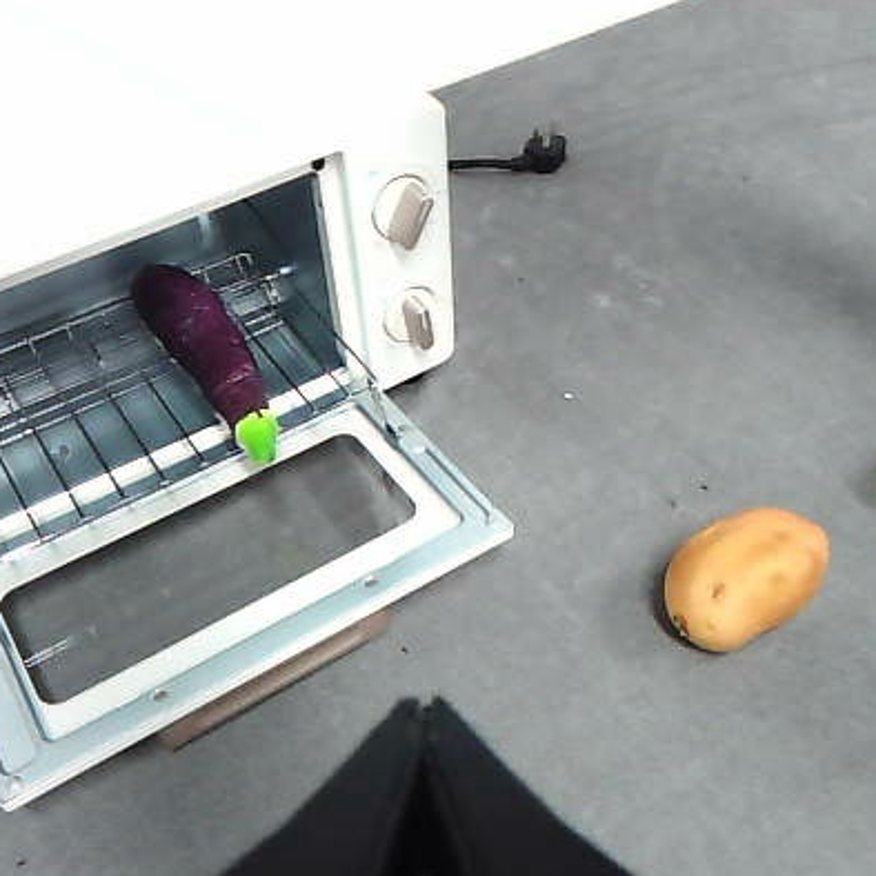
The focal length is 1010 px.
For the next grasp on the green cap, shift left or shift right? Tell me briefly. The lateral correction needed for the green cap is to the left.
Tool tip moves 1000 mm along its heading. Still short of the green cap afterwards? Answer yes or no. No
